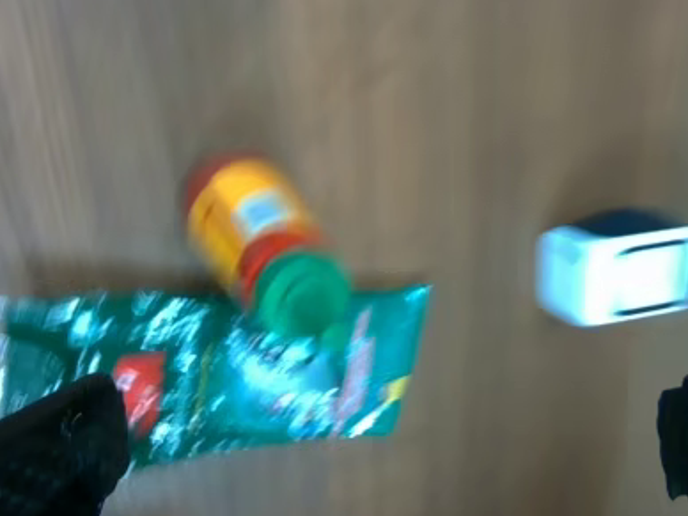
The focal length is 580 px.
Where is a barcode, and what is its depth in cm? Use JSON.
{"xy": [261, 213], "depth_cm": 30.6}
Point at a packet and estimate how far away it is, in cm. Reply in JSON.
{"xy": [229, 387], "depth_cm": 40.0}
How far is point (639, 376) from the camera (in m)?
0.68
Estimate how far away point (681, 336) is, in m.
0.61
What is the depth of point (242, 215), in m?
0.31
